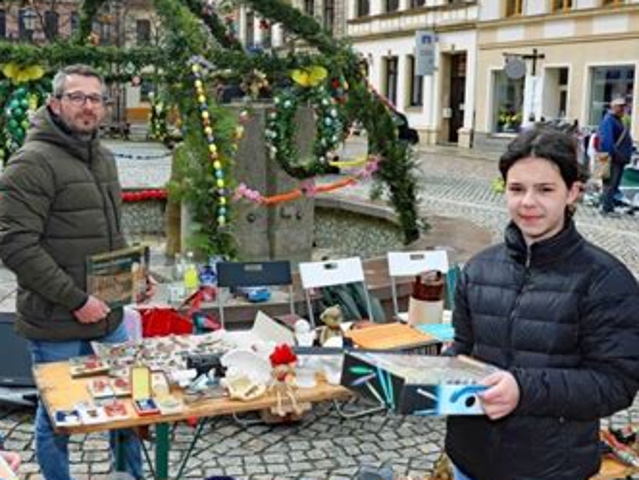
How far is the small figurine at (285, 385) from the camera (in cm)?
364.1
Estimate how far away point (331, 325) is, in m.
4.57
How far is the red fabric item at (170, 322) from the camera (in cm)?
487.1
